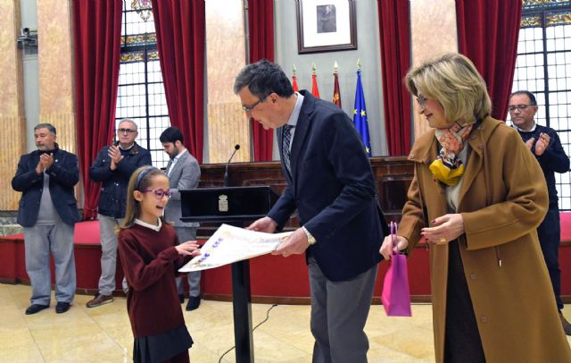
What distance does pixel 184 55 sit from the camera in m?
7.86

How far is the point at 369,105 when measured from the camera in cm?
780

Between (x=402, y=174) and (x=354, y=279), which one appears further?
(x=402, y=174)

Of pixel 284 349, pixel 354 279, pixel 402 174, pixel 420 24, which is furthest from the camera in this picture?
pixel 420 24

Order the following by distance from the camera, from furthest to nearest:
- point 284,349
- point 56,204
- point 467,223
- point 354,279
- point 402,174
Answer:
point 402,174
point 56,204
point 284,349
point 354,279
point 467,223

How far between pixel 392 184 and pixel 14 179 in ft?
11.9

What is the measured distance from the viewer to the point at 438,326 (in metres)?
1.62

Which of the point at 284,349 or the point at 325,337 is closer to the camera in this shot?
the point at 325,337

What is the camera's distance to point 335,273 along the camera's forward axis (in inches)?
73.9

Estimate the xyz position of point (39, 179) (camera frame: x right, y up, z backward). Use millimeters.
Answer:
(-2127, 19, -4484)

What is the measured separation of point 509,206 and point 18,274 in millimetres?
5803

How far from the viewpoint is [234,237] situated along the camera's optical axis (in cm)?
198

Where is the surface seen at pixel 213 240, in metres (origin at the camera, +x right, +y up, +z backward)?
(-0.28, -0.23, -2.02)

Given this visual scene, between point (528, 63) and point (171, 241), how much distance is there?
288 inches

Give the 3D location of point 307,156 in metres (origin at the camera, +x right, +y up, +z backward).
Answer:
(0.08, 0.09, -1.88)

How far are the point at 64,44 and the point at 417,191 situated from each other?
25.9 feet

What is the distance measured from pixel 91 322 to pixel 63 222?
0.98 metres

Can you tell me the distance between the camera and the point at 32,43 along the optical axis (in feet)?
27.7

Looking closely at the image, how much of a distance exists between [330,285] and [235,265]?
32.7 inches

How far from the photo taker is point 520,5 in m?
7.07

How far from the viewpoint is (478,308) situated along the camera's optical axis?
1.51 m

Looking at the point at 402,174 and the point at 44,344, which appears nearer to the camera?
the point at 44,344

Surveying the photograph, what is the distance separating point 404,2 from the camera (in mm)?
7438
